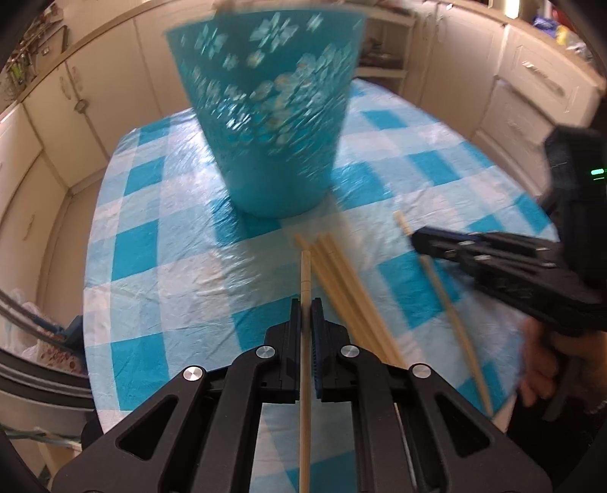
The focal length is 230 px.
<question>How far is it from the single pale wooden chopstick near column 305, row 281 over to the spot at pixel column 131, row 371? (Unit: cm) Number only.</question>
<answer>15.0</answer>
<question>What is the distance between the camera and the spot at pixel column 131, row 371? (Unit: cm) Number only.</question>
<answer>12.0</answer>
<question>is the single pale wooden chopstick near column 305, row 281 closer than 20 centimetres to the camera</question>
<answer>Yes.</answer>
<question>distance camera the spot at pixel column 408, row 86
(Unit: cm) Number only.</question>
<answer>80.0</answer>
<question>Which lies at the greater depth: the spot at pixel column 280, row 377 or the spot at pixel column 252, row 290?</question>
<answer>spot at pixel column 252, row 290</answer>
<question>the camera and the spot at pixel column 455, row 292 less than 36 centimetres apart?</question>
<answer>Yes.</answer>
